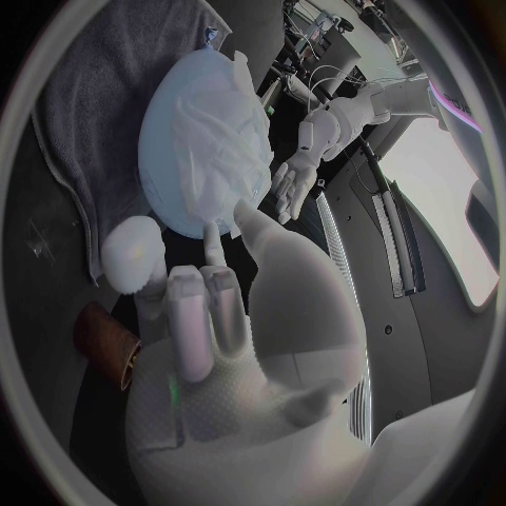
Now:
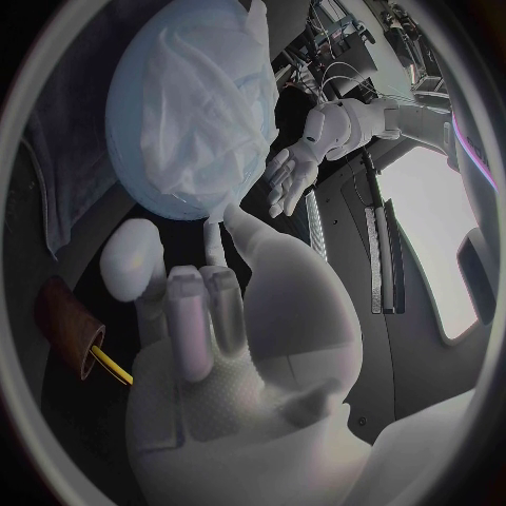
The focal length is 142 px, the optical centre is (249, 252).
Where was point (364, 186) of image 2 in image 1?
[368, 175]
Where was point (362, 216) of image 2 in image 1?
[371, 205]
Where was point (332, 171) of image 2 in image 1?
[337, 169]
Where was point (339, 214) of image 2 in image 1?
[352, 209]
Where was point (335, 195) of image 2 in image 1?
[345, 191]
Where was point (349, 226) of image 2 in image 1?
[363, 218]
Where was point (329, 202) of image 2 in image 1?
[340, 200]
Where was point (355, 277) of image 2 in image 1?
[377, 269]
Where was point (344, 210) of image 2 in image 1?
[355, 204]
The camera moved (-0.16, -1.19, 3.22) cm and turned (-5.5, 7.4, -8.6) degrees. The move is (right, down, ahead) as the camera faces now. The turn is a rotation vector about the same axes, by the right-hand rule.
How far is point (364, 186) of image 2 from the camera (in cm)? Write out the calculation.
Match in image 1: (368, 175)
Lens distortion: too large to triangulate
Depth by eye ≈ 185.5 cm
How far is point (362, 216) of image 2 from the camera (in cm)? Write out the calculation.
Match in image 1: (371, 205)
Lens distortion: too large to triangulate
Depth by eye ≈ 173.0 cm
